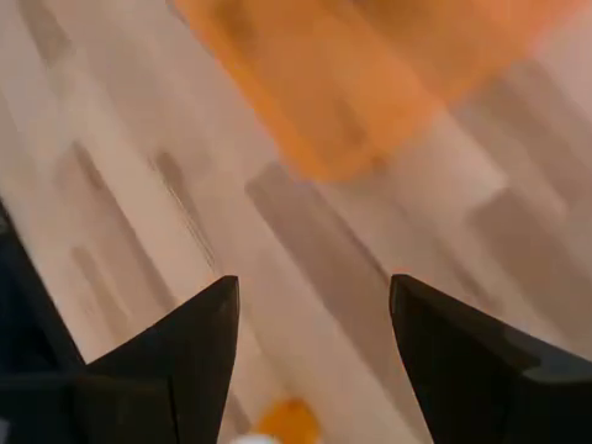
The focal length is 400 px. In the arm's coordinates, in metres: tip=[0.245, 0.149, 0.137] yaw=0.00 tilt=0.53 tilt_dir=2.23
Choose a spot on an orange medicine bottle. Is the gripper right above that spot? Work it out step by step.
Orange medicine bottle: pixel (284, 423)
Going straight down, the gripper lands at: (382, 265)
Offset right in the picture ≈ -0.061 m
Offset up in the picture ≈ -0.102 m
Picture right, in the arm's axes = (cos(yaw), sin(yaw)) = (cos(0.00), sin(0.00)) = (1.000, 0.000)
Picture up, in the arm's axes = (-sin(yaw), cos(yaw)) = (0.000, 1.000)
Move = offset right × picture right + offset up × picture up = -0.061 × (1.000, 0.000) + (-0.102) × (0.000, 1.000) = (-0.061, -0.102) m
New position = tip + move = (0.245, 0.149) + (-0.061, -0.102) = (0.184, 0.047) m
Distance to move = √((-0.061)² + (-0.102)²) = 0.119 m
Lined up (within 0.02 m)? 0.119 ≥ 0.02, so no
